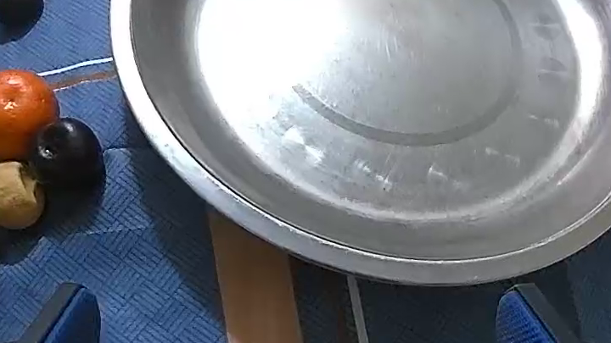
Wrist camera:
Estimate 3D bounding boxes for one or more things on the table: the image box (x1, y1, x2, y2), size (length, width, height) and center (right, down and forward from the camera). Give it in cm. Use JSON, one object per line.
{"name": "black plum", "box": [28, 119, 104, 189], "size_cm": [2.6, 2.1, 2.3], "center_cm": [-8.7, -0.3, 17.9]}

